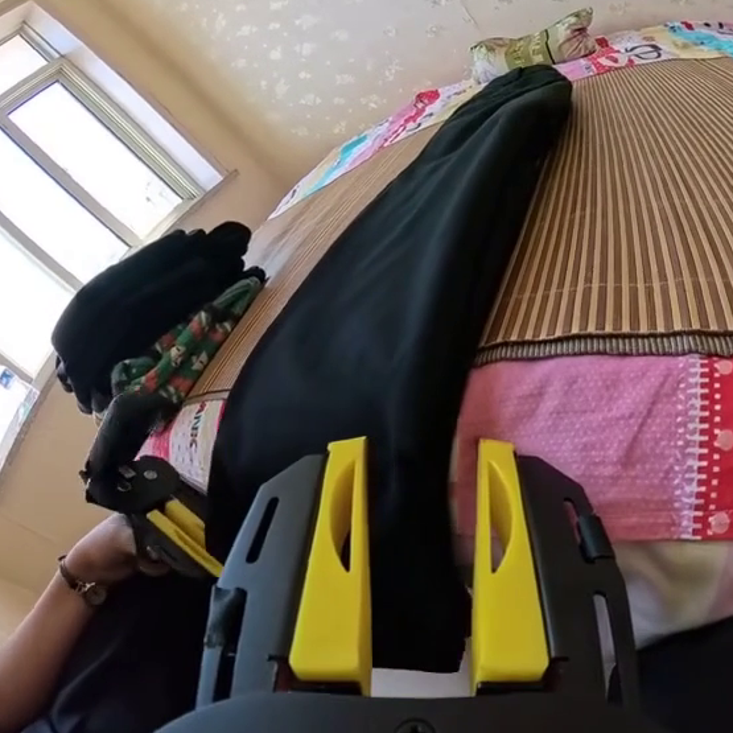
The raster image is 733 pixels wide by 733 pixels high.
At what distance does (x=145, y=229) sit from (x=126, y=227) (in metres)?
0.15

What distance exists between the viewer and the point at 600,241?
24.3 cm

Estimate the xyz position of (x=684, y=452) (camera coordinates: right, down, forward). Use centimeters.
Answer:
(14.2, 3.1, 12.4)

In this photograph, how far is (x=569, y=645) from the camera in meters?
0.05

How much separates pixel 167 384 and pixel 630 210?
2.301ft

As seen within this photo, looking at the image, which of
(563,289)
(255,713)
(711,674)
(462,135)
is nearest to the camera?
(255,713)

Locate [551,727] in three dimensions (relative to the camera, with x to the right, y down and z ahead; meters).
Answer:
(0.026, 0.050, 0.031)

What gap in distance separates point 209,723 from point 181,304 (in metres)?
0.77

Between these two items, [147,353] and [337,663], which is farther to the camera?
[147,353]

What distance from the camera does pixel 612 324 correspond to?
0.601 feet

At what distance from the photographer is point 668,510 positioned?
0.12 meters

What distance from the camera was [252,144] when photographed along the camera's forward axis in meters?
2.33

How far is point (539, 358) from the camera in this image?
20.0 centimetres

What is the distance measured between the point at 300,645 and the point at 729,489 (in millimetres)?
177

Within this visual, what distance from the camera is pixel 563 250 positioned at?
262 millimetres

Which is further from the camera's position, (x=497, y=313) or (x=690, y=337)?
(x=497, y=313)

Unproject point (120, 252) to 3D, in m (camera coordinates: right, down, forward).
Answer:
(-1.461, -0.741, 1.961)

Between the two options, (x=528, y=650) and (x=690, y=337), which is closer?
(x=528, y=650)

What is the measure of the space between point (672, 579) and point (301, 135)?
105.15 inches

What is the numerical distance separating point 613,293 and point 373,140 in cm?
161.8

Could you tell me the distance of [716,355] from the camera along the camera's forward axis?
132 millimetres

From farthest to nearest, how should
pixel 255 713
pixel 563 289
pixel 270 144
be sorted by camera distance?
pixel 270 144 → pixel 563 289 → pixel 255 713

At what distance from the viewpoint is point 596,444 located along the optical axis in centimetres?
15.2
